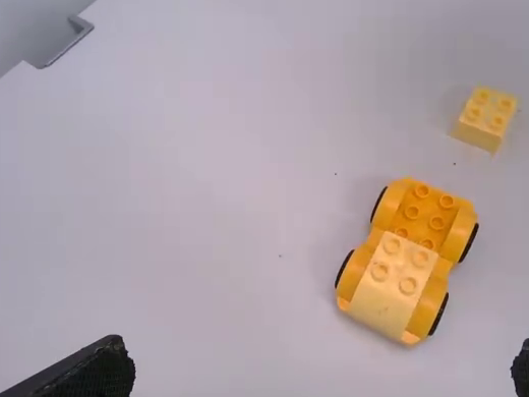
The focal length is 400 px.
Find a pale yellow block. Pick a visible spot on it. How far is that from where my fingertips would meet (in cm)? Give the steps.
Where the fingertips would meet: pixel (320, 359), depth ≈ 9.5 cm
Pale yellow block: pixel (483, 122), depth ≈ 27.0 cm
Ahead = object depth - fingertip depth = 27.0 - 9.5 = 17.5 cm
Right of the fingertips ≈ 11.2 cm
Down from the fingertips ≈ -9.8 cm
Distance = √(ahead² + right² + down²) = √(17.5² + 11.2² + (-9.8)²) = 23.0 cm
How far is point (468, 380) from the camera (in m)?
0.222
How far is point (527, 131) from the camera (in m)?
0.287
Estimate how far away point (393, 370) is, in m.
0.228
